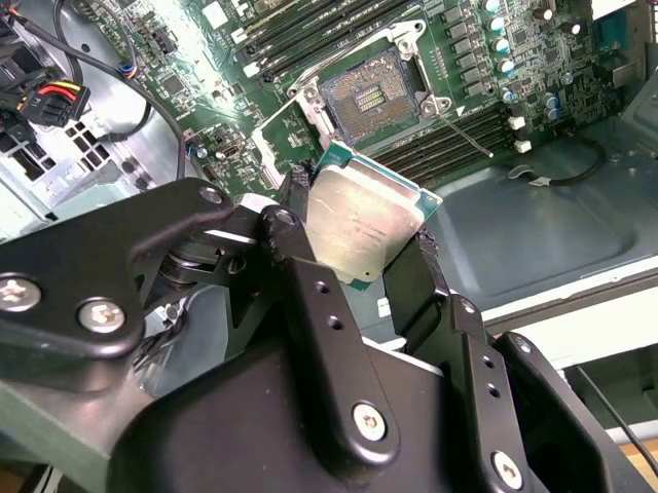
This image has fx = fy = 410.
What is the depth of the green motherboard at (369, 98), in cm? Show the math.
True span ≈ 33.2 cm
Endpoints: (158, 98), (619, 98)
Span in the image = 619 - 158 = 461 px
Depth = focal length * true span / span in the image = 410 * 33.2 / 461 = 29.5 cm
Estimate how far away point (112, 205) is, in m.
0.08
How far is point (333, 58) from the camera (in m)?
0.28
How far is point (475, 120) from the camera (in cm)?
29.8
